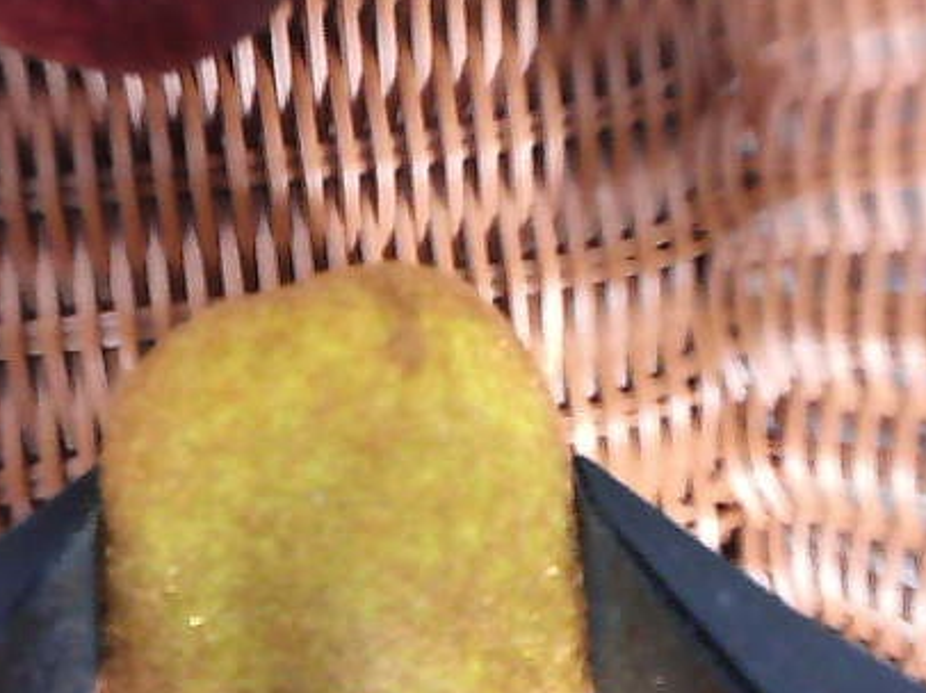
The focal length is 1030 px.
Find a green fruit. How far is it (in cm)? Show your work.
Location: (345, 577)
Edges: (108, 530), (571, 525)
Span in pixels = √((571 − 108)² + (530 − 525)²) = 463 px
Real span ≈ 4.9 cm
Distance from the camera = focal length × real span / span in pixels = 1030 × 4.9 / 463 = 10.9 cm
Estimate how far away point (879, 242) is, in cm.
13.4
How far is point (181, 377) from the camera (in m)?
0.110
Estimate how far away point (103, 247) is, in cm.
15.4
